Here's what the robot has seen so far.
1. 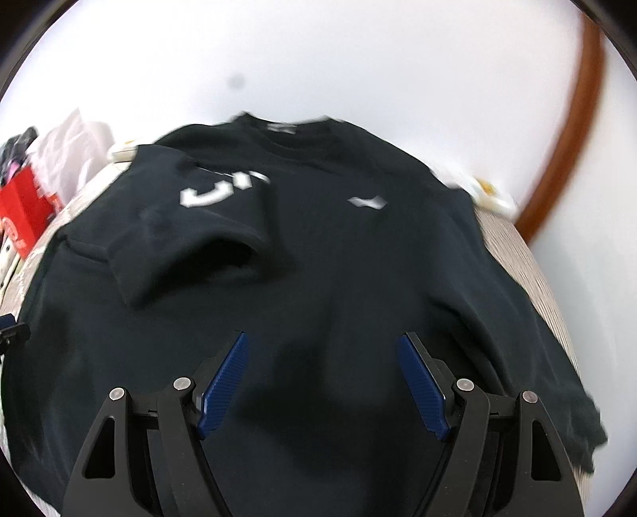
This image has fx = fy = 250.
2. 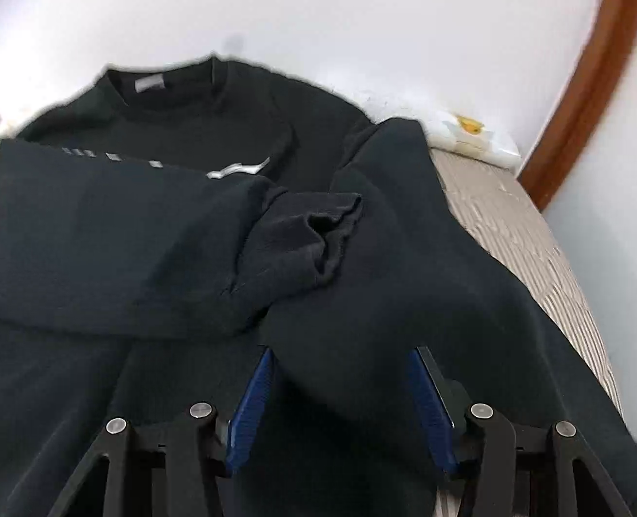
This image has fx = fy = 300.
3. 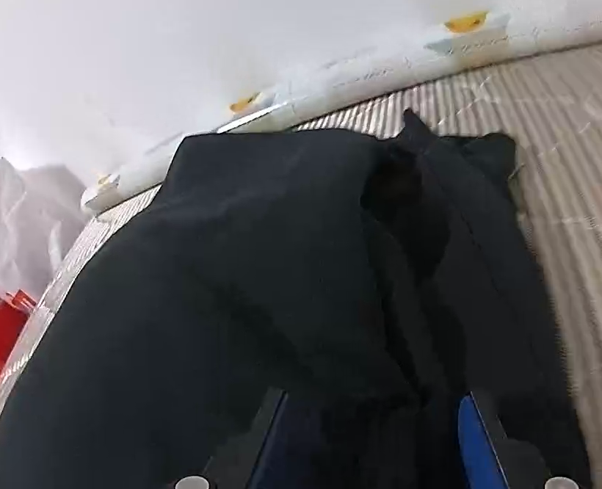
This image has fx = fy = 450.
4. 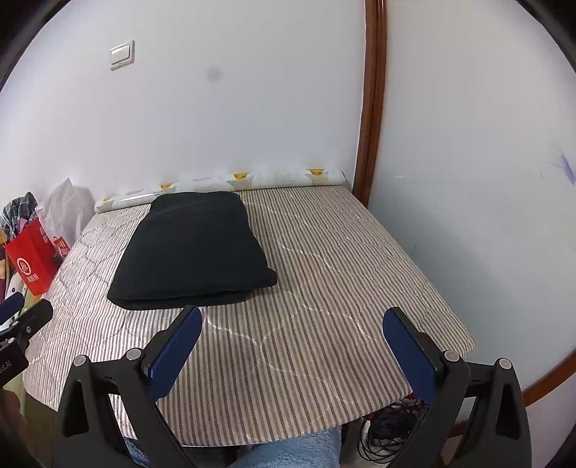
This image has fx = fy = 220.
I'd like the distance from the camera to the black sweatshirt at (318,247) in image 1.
The black sweatshirt at (318,247) in image 1 sits 245 millimeters from the camera.

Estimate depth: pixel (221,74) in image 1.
The z-distance from the camera to pixel (221,74) in image 1 is 308 millimeters.

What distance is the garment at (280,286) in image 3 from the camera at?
Seen from the camera, the garment at (280,286) in image 3 lies at a depth of 171 millimeters.

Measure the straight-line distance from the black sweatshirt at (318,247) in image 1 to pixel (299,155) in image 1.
The distance from the black sweatshirt at (318,247) in image 1 to pixel (299,155) in image 1 is 203 millimeters.

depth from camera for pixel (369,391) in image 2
Pixel (369,391) in image 2 appears at a camera distance of 126 millimeters.

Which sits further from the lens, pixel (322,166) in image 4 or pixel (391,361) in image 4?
Depth comparison of pixel (391,361) in image 4 and pixel (322,166) in image 4: the farther is pixel (322,166) in image 4.

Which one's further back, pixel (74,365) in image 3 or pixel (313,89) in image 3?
Out of pixel (74,365) in image 3 and pixel (313,89) in image 3, the one further from the camera is pixel (313,89) in image 3.

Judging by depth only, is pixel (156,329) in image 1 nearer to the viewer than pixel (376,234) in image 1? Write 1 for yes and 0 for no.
1

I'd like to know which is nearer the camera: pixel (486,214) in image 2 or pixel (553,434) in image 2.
Comparing pixel (486,214) in image 2 and pixel (553,434) in image 2, the smaller distance from the camera belongs to pixel (553,434) in image 2.

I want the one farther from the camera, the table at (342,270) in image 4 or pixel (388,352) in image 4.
Checking the table at (342,270) in image 4 against pixel (388,352) in image 4, the farther from the camera turns out to be the table at (342,270) in image 4.

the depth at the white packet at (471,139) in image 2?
The white packet at (471,139) in image 2 lies at roughly 348 millimeters from the camera.

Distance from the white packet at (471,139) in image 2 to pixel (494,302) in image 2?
The distance from pixel (494,302) in image 2 to the white packet at (471,139) in image 2 is 262 millimeters.

